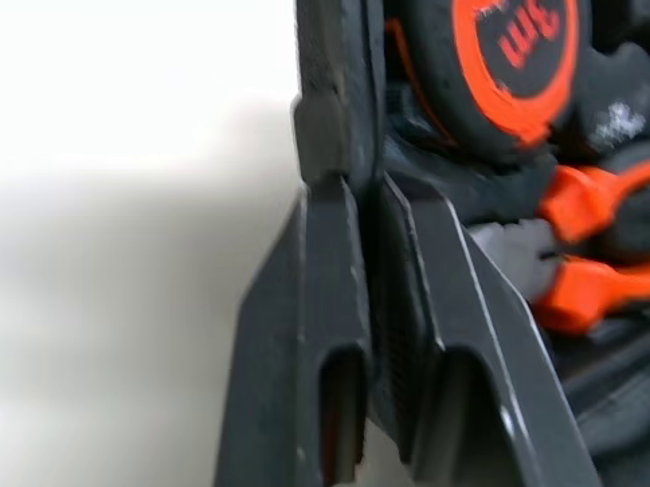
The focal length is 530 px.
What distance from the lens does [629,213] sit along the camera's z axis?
13.1 centimetres

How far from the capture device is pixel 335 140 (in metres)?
0.086

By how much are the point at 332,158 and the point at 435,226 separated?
24 mm

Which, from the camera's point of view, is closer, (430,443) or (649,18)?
(430,443)

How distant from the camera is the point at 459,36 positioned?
0.300 feet

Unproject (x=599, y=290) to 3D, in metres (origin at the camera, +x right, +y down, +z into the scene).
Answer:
(0.066, 0.011, 0.125)

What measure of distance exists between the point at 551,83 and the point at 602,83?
0.082 ft

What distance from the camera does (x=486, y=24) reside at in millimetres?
94

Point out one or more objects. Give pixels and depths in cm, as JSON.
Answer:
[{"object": "tape measure", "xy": [520, 23], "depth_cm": 9.9}]

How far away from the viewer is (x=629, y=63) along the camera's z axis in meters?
0.128

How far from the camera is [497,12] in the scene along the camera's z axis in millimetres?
94

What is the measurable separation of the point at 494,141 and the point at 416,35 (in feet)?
0.090

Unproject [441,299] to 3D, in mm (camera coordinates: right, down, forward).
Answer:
(14, 7, 63)

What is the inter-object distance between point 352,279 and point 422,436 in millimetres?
22

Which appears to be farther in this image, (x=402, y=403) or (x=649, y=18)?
(x=649, y=18)

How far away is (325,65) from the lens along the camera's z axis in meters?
0.086

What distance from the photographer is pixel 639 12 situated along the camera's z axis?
120 mm

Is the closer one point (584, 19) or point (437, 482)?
point (437, 482)
